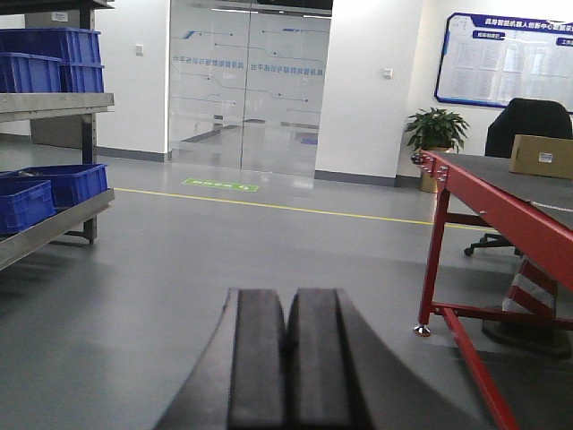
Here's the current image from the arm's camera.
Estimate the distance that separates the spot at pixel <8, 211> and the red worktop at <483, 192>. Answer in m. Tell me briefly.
Roughly 1.75m.

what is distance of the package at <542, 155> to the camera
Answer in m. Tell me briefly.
Depth: 1.64m.

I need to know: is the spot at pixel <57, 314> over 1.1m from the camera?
yes

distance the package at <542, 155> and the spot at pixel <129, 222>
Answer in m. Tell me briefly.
approx 2.48m

